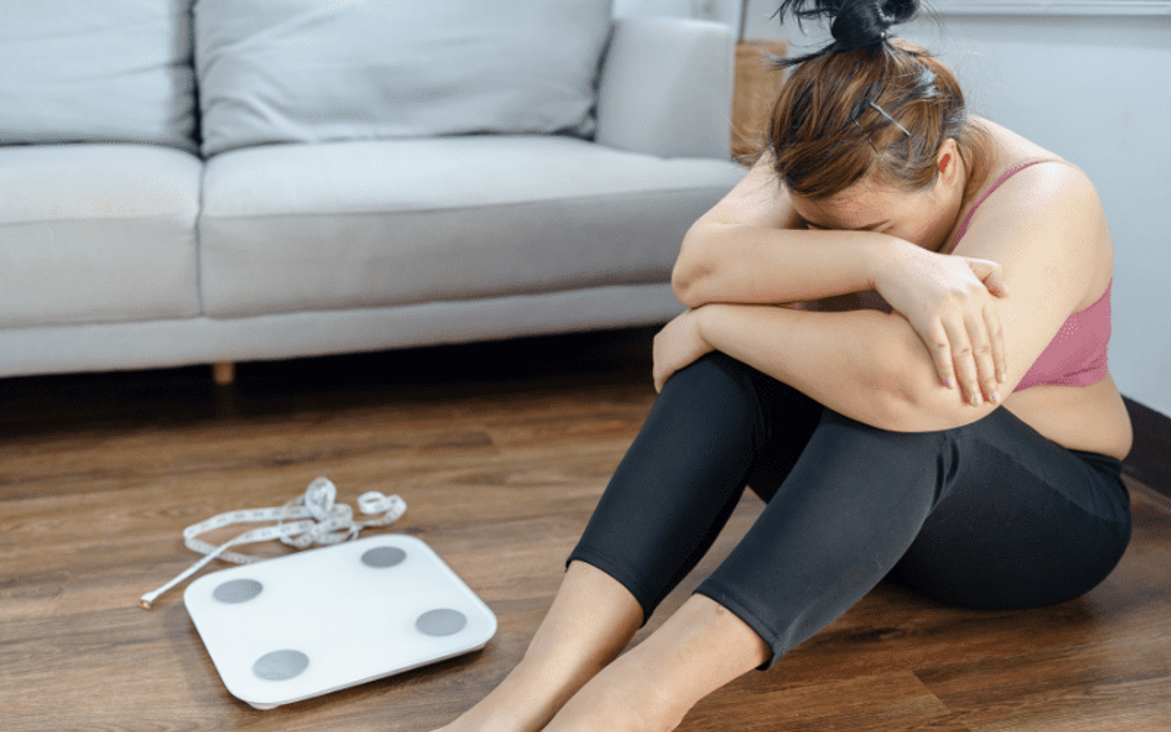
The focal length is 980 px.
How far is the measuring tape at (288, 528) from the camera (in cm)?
138.6
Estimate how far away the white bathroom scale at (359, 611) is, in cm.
113.7
